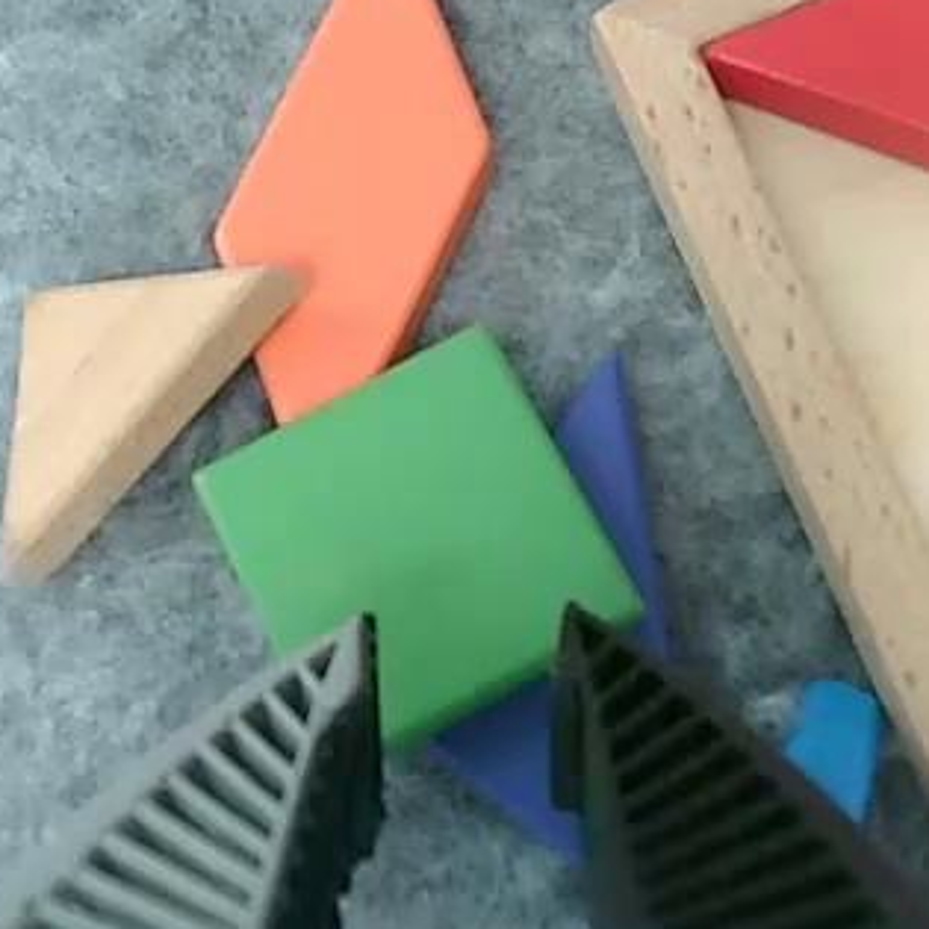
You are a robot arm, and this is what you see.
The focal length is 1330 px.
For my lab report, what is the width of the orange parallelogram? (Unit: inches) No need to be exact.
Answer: approx. 1 inch
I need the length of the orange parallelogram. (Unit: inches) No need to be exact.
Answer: approx. 2 inches
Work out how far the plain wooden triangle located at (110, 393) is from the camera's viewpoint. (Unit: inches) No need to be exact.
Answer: approx. 6 inches
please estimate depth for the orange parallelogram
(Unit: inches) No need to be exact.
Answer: approx. 6 inches
